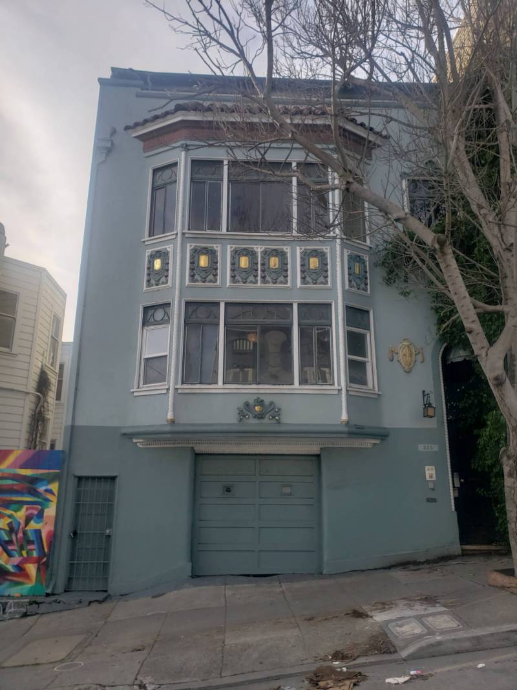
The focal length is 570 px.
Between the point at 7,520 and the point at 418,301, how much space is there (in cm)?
902

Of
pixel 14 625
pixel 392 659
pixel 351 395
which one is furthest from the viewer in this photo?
pixel 351 395

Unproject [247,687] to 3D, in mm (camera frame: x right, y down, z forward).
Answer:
(-111, 3570, 5984)

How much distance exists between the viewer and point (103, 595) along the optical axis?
10.1 meters

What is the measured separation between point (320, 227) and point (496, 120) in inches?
145

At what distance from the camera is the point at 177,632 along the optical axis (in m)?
7.76

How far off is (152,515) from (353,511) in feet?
12.3

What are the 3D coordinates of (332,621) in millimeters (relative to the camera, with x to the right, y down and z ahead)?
(980, 3665, 7594)

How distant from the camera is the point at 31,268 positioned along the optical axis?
16.4 metres

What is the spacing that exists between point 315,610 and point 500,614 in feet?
8.36

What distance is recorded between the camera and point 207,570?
1065cm

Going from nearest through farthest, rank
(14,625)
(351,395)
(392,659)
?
(392,659), (14,625), (351,395)

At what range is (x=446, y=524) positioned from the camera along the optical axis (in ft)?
36.2

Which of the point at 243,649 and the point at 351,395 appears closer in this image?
the point at 243,649

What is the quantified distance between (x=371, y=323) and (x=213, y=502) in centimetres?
475

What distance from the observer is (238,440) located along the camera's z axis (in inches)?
418

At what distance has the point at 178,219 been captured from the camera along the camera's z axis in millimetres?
11484

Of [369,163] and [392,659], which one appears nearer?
[392,659]

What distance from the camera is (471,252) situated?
38.6 ft

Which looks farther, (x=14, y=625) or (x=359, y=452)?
(x=359, y=452)

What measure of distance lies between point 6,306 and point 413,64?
12.0m

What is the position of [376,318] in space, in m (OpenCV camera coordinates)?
(2.43, -0.55, 11.81)

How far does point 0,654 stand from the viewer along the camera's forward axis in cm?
768
